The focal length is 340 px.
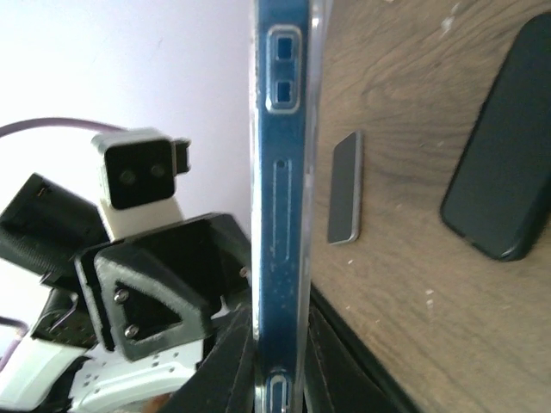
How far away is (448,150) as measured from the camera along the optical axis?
285mm

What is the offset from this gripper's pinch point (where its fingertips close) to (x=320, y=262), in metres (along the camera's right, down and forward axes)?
(0.068, 0.050, 0.406)

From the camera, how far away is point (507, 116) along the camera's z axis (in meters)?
0.221

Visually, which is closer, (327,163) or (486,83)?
(486,83)

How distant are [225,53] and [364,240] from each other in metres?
0.473

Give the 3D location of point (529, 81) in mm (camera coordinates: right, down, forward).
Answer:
(162, -79, 210)

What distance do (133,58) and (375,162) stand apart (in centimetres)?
49.3

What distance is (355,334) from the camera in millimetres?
380

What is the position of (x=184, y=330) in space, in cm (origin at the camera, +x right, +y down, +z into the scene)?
(-4.1, 5.8, 15.6)

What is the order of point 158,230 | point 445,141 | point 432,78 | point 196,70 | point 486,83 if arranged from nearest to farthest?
1. point 158,230
2. point 486,83
3. point 445,141
4. point 432,78
5. point 196,70

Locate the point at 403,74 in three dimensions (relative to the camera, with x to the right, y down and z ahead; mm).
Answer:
(142, -145, 366)

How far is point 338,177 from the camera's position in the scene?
0.465m

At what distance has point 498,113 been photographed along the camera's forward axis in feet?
0.752

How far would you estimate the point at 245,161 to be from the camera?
0.703 m

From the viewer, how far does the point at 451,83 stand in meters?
0.293

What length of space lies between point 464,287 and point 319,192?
1.037ft

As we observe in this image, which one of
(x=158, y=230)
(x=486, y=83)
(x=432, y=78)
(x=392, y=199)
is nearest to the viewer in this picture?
(x=158, y=230)

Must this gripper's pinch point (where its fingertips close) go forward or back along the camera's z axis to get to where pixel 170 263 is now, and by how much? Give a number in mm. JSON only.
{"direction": "forward", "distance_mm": 113}

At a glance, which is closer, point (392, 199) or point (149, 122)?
point (392, 199)

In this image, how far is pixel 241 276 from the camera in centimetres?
22.2

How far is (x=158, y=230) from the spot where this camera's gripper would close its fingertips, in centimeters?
13.5

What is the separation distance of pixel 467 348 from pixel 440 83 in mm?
227

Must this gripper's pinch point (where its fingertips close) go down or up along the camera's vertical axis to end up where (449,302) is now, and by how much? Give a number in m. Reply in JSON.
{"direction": "down", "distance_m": 0.040}

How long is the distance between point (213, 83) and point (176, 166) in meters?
0.497

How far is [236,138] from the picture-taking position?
0.690 metres

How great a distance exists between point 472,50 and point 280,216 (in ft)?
0.981

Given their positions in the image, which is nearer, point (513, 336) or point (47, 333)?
point (513, 336)
